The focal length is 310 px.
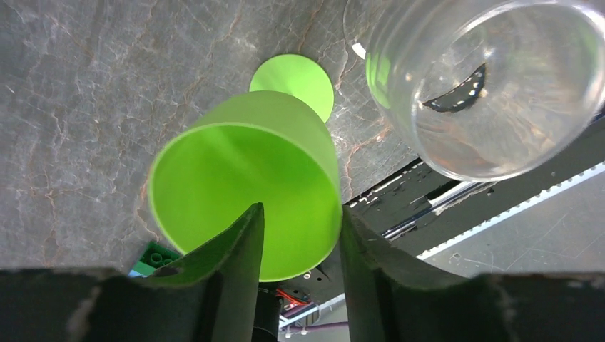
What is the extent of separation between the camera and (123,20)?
0.241 m

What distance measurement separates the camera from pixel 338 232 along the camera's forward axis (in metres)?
0.140

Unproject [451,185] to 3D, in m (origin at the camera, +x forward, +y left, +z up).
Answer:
(0.322, -0.151, -0.014)

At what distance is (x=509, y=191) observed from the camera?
1.058 ft

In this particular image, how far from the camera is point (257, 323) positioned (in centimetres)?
35.6

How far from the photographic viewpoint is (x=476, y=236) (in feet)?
1.184

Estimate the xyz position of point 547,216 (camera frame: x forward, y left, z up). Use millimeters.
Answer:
(344, -271, -51)

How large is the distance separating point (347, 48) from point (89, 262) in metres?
0.408

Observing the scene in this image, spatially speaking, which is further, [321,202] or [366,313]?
[321,202]

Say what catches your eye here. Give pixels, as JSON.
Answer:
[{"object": "clear glass", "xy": [493, 85]}]

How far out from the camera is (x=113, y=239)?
371 millimetres

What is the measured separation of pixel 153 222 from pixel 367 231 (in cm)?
32.2

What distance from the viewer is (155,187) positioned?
0.133 meters

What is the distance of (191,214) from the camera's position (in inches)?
5.85

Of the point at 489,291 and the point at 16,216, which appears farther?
the point at 16,216

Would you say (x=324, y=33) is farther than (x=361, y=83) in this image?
No

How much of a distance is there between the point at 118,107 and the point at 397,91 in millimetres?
274

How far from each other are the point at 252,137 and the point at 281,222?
2.24 inches
